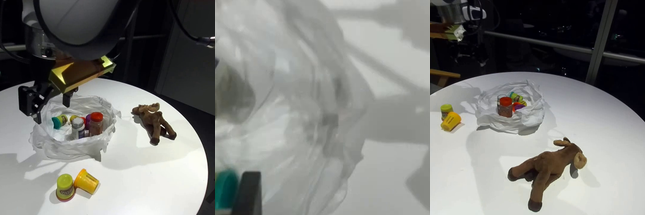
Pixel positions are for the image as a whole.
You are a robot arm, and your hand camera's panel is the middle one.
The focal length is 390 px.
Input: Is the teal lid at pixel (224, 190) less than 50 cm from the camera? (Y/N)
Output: Y
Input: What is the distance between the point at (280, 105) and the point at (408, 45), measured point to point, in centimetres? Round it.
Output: 11 cm
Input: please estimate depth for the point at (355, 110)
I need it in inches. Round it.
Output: 13 in
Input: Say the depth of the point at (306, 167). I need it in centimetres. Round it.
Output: 35 cm
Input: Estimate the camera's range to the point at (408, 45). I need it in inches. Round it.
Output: 13 in
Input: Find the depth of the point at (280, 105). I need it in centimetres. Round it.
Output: 33 cm
